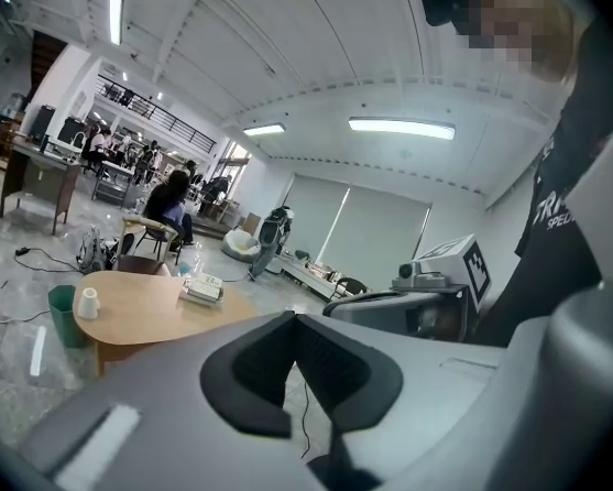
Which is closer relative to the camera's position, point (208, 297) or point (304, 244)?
point (208, 297)

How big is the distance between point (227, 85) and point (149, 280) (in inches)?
129.31

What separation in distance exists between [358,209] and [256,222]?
2.848 metres

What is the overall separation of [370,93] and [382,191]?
2.076 meters

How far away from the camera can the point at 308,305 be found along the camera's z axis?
2.877 metres

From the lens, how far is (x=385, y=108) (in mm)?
1585

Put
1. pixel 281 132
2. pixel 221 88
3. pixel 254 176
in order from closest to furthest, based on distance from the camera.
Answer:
pixel 221 88, pixel 281 132, pixel 254 176

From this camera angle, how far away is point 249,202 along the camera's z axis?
16.620ft

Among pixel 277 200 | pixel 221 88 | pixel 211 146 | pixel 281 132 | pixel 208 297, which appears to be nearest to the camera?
pixel 208 297

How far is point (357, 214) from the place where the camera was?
3546 millimetres

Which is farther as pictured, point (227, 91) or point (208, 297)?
point (227, 91)

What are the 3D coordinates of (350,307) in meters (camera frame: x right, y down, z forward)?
(0.038, 0.053, 0.138)

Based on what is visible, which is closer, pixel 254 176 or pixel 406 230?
pixel 406 230

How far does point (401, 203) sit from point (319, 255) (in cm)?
208.3

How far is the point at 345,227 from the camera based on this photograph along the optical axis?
364.2cm

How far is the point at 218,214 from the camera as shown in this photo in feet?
16.294

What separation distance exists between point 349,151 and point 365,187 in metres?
0.892

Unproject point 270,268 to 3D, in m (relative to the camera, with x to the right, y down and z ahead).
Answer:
(-0.798, 0.506, 3.602)

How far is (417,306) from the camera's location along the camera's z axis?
0.131 meters

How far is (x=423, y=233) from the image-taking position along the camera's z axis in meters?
2.769

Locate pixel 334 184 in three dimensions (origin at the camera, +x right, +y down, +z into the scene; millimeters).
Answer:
(693, -1499, 3914)

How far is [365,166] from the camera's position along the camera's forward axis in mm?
3292

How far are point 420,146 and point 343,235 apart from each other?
7.322ft
